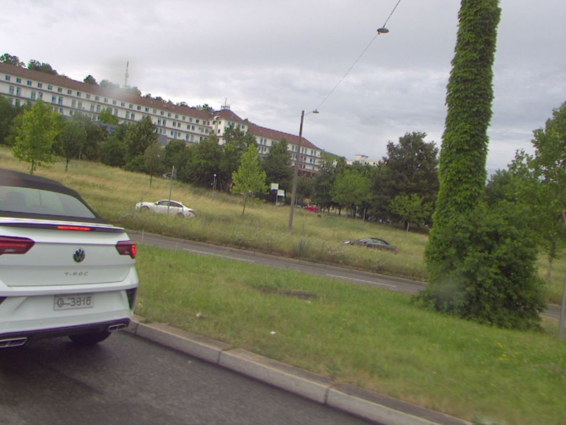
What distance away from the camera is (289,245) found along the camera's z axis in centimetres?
2714

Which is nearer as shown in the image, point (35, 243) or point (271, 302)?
point (35, 243)

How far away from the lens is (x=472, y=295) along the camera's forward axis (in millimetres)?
11943

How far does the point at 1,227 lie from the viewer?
3.63 metres

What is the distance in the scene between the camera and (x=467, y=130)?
502 inches

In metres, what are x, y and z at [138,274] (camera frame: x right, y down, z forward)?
(-1.28, 0.53, 4.66)

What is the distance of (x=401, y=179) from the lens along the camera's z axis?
3133 inches

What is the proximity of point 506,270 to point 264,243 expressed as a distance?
15.3 meters

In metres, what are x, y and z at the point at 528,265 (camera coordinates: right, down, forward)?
(6.16, 1.28, 13.34)

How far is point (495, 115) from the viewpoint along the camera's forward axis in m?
13.0

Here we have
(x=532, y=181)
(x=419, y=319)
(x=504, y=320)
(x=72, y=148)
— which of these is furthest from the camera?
(x=72, y=148)

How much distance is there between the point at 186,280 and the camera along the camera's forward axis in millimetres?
9242

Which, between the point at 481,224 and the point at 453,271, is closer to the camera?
the point at 481,224

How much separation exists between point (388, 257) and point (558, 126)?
40.9 feet

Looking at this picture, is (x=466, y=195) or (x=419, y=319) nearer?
(x=419, y=319)

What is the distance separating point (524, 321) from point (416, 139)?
70149mm

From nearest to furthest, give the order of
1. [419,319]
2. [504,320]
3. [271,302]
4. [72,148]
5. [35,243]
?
[35,243], [271,302], [419,319], [504,320], [72,148]

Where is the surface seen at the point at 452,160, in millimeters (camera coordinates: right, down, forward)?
(4148, -1226, 12923)

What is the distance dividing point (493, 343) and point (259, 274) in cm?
672

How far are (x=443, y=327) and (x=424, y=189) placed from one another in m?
71.3

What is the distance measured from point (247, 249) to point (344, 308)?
1672cm

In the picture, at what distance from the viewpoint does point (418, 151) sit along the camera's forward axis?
3153 inches

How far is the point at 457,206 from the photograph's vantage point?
12.8m
